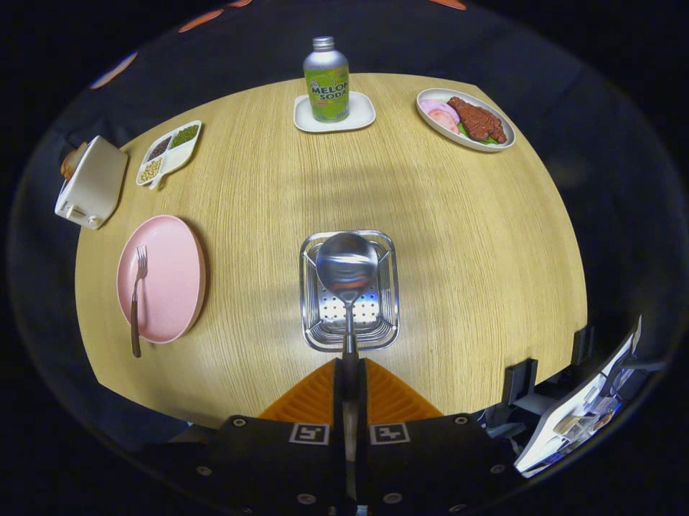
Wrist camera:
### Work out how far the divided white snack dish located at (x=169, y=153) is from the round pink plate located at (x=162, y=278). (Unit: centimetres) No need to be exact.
approx 30 cm

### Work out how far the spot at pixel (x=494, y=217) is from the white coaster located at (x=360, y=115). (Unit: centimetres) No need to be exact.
approx 29 cm

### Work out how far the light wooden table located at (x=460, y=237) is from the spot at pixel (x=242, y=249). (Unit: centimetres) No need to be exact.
approx 28 cm

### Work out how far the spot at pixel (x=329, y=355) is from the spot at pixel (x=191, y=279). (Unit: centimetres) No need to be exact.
approx 21 cm

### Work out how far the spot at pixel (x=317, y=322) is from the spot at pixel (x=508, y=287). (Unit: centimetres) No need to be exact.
approx 25 cm

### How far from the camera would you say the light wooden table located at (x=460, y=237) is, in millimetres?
Somewhere near 279 mm.

